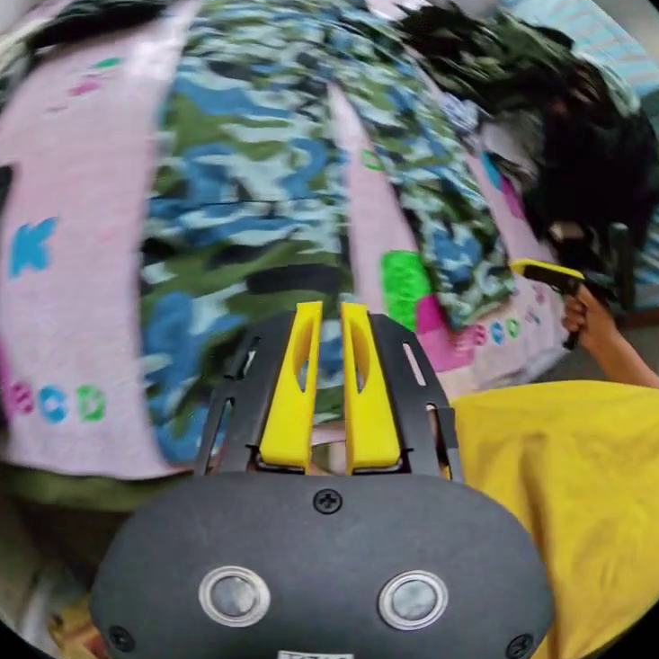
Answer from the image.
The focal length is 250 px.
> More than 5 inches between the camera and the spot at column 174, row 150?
Yes.
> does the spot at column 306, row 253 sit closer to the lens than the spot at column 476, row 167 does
Yes.
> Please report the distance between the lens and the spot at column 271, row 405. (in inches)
Judging by eye, the spot at column 271, row 405 is 3.0 inches from the camera.
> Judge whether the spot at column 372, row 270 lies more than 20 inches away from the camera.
No.
